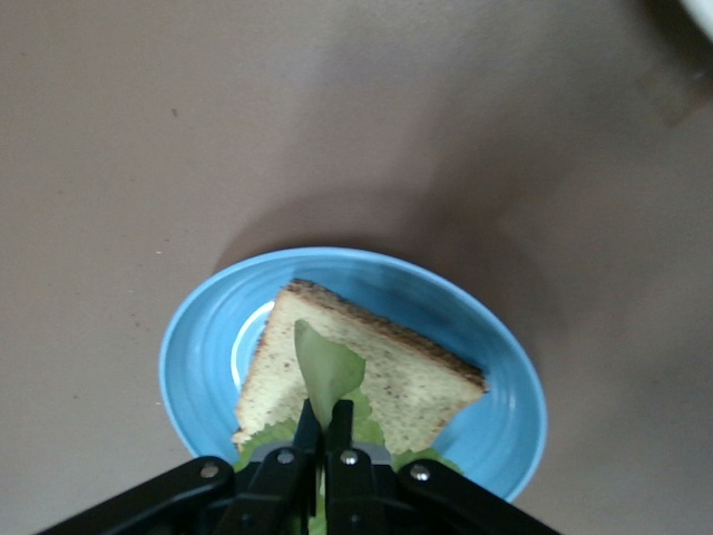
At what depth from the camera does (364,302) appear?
0.209 metres

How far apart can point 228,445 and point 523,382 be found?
175 mm

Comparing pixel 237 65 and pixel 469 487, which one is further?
pixel 237 65

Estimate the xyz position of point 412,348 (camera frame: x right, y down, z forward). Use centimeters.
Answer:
(2.5, 3.7, 20.3)

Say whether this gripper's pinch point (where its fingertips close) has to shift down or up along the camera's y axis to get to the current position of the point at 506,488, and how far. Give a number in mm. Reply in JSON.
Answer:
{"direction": "down", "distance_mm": 57}

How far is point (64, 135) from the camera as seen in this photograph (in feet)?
0.674

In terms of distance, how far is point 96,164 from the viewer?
209mm

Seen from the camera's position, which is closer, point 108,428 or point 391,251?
point 391,251

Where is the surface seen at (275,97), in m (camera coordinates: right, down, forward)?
(-0.035, -0.072, 0.180)

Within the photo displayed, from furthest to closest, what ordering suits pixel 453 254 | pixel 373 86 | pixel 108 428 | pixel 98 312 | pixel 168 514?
pixel 108 428, pixel 98 312, pixel 453 254, pixel 373 86, pixel 168 514

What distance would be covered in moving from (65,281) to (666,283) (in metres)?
0.310

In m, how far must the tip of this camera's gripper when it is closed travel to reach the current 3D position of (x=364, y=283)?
0.066

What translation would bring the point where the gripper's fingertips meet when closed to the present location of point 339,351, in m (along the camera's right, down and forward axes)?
(0.003, -0.028, 0.001)

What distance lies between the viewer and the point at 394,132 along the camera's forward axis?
0.178 metres

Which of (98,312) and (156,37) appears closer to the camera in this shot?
(156,37)

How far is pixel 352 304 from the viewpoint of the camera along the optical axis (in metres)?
0.208

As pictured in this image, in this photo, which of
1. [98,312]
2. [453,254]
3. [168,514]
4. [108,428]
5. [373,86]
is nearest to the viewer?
[168,514]

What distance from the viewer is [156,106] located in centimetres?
19.1

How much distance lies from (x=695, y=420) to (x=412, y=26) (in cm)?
22.9

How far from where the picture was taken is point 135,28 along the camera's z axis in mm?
177

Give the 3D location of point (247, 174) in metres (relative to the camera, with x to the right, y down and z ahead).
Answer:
(-0.051, -0.043, 0.198)

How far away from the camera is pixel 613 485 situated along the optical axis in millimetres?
242

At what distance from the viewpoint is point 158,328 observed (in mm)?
250

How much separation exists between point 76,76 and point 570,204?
0.223 meters

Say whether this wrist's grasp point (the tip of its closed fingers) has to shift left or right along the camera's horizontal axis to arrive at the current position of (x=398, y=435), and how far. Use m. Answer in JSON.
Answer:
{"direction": "right", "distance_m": 0.031}

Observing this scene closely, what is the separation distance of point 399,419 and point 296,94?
16.1cm

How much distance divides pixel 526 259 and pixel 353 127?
95 mm
